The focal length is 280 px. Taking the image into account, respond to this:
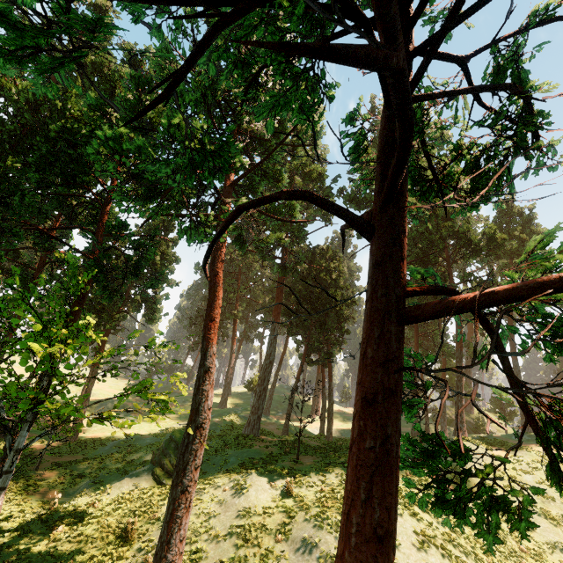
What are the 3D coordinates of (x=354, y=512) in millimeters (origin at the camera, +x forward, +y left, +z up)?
(2418, -631, -1983)

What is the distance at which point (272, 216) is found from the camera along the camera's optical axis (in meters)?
17.2

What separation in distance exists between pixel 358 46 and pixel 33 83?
9.84ft

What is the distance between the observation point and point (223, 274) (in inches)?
2245

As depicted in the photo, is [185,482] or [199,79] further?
[199,79]

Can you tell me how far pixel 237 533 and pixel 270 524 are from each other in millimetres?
1621

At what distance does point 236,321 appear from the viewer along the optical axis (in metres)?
51.5

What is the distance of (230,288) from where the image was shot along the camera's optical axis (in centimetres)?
4978

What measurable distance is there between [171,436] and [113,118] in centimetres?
2276

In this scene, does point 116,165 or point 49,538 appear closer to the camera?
point 116,165

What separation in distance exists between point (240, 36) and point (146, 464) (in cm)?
2420

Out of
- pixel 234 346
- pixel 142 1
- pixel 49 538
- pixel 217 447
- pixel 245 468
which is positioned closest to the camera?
pixel 142 1

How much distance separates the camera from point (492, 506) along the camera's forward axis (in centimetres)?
299

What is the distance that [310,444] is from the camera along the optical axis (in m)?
23.4

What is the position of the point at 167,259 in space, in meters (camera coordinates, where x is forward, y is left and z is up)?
(38.00, 15.38, 2.91)

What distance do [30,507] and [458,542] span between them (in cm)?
2363

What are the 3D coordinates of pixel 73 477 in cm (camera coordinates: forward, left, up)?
(2111, 1560, -1468)

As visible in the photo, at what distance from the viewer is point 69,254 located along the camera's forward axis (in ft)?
34.2

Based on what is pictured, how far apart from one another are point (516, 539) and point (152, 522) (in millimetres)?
19630

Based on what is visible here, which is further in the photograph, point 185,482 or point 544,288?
point 185,482

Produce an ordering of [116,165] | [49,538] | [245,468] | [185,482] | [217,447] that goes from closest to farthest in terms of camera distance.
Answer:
[116,165]
[185,482]
[49,538]
[245,468]
[217,447]

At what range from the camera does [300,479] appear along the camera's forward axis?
16203 millimetres

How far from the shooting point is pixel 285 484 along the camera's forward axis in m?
15.9
